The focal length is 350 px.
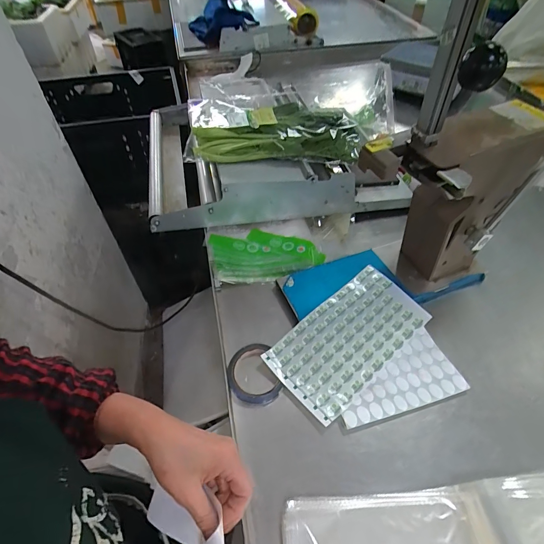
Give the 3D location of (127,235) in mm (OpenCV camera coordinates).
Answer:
(-442, -112, 1061)

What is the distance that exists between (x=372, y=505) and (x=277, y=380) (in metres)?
0.195

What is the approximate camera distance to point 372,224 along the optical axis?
2.505ft

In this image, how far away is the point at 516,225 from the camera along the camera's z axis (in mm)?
745

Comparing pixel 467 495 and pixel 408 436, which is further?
pixel 408 436

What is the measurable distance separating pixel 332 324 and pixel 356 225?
27.3 cm

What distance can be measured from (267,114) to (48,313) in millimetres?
608

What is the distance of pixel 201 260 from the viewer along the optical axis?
1.166 metres

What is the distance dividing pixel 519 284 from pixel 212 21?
1.050 m

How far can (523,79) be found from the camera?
58.13 inches

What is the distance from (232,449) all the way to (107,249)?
2.680 feet

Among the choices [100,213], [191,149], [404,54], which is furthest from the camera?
[404,54]

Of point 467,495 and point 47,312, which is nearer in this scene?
point 467,495

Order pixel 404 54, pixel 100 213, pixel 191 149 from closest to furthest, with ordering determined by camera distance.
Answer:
1. pixel 191 149
2. pixel 100 213
3. pixel 404 54

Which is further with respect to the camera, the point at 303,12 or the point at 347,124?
the point at 303,12

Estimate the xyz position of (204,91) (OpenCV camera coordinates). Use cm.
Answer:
(-15.6, -41.5, 79.9)

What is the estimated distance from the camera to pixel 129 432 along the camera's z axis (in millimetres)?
334

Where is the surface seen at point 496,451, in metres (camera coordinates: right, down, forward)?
(0.310, 0.248, 0.479)

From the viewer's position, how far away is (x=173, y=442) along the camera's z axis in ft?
1.096

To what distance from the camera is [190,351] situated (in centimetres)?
126.4

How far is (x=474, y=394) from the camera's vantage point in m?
0.526

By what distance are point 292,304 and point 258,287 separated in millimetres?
79

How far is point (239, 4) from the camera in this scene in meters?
1.294
